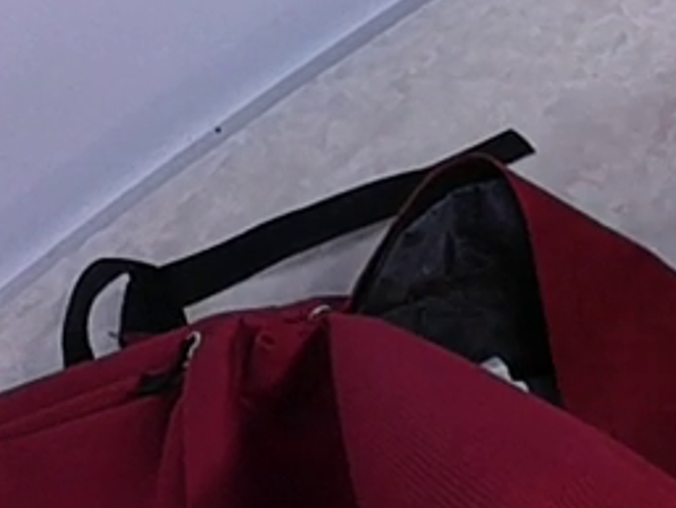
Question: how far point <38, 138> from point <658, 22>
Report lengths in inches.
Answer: 15.2

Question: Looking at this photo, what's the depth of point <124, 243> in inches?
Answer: 21.0

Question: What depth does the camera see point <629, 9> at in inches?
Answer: 22.1

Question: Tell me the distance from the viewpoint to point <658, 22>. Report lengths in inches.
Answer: 21.5

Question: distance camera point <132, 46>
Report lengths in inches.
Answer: 21.2

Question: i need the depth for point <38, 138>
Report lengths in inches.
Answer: 20.8

